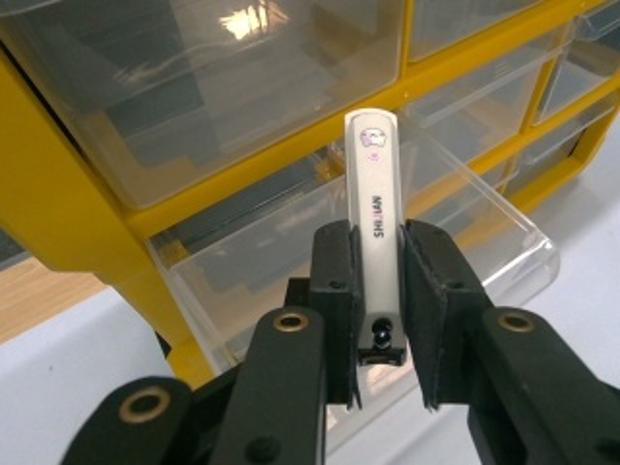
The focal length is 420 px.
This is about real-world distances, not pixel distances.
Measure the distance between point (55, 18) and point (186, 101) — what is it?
0.127 feet

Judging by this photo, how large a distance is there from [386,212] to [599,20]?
0.22m

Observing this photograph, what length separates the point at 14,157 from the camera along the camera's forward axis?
0.334ft

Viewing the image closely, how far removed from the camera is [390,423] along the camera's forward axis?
0.29 meters

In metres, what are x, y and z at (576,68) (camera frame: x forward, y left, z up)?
(0.263, -0.174, 0.107)

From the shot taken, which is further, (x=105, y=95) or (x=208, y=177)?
(x=208, y=177)

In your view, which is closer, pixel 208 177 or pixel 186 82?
pixel 186 82

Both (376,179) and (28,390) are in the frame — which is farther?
(28,390)

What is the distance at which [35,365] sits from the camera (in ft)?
1.13

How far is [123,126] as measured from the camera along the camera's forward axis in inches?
4.79

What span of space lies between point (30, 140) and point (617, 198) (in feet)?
1.52

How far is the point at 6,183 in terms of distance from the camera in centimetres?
10.4

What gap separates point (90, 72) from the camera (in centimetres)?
10.8

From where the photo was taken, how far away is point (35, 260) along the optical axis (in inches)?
17.08

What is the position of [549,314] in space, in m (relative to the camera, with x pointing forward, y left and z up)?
(0.329, -0.194, -0.067)

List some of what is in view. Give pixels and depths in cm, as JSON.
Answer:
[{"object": "open drawer", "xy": [512, 248], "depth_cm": 14.7}]

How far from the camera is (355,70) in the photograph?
0.16 m

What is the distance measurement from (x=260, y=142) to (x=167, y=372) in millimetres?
246
